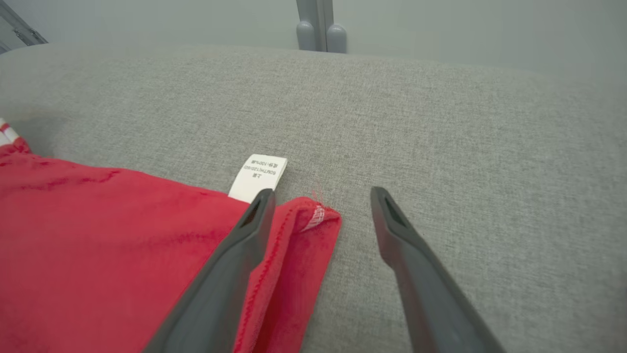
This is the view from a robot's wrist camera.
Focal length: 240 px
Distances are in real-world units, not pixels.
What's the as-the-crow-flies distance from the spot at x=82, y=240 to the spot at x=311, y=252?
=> about 13.3 cm
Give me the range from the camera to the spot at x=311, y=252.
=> about 12.4 cm
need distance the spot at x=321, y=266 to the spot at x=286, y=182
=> about 5.7 cm
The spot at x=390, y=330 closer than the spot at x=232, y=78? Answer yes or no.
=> yes
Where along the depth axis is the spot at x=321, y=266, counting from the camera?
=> about 12.2 cm
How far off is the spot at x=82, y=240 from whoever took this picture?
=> about 13.4 cm
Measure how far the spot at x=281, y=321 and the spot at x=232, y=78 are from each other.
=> about 20.6 cm
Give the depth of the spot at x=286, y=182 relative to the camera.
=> about 15.5 cm
